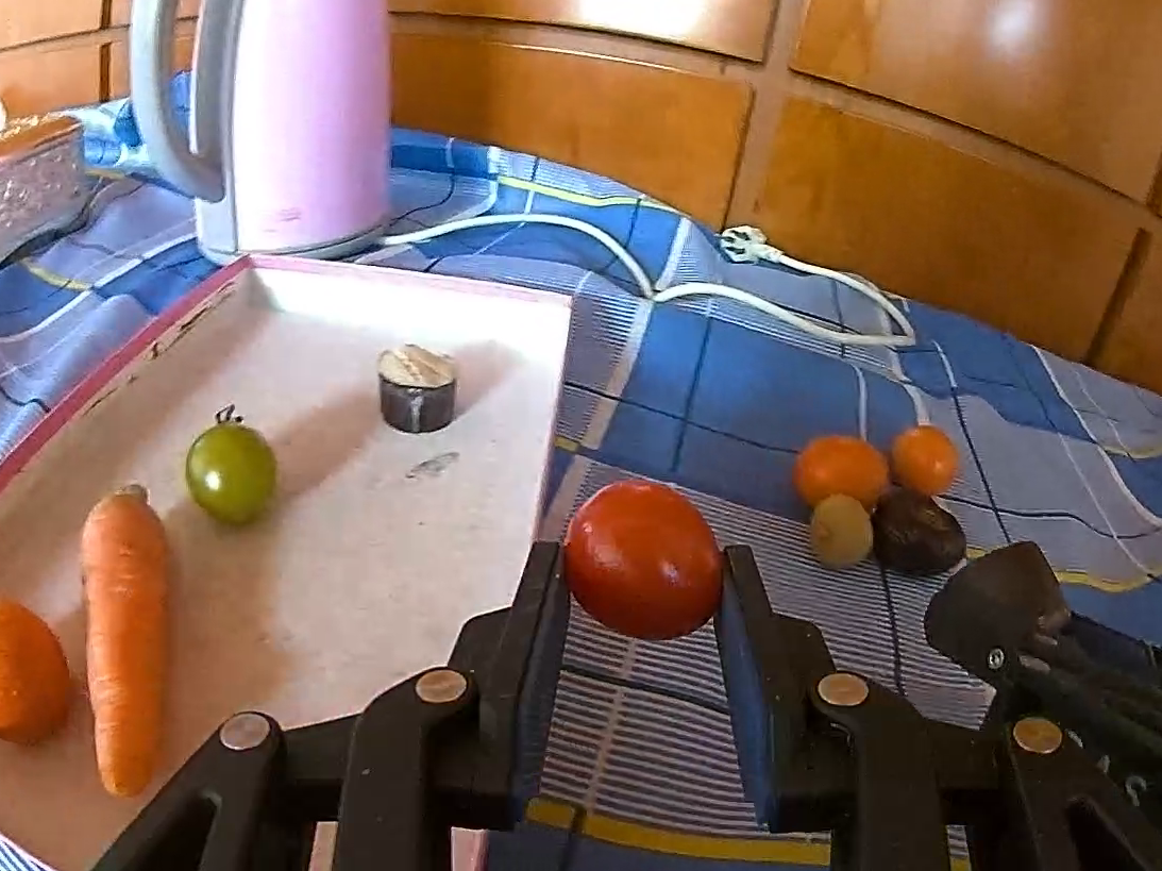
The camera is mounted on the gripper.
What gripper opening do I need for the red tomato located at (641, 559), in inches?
1.1 in
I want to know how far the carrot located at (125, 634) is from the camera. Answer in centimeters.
12.3 cm
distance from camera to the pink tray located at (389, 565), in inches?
7.8 in
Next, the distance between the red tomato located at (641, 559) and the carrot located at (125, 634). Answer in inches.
5.5 in
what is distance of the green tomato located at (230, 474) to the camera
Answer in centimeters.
18.1 cm
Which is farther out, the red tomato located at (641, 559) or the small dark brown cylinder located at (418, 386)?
the small dark brown cylinder
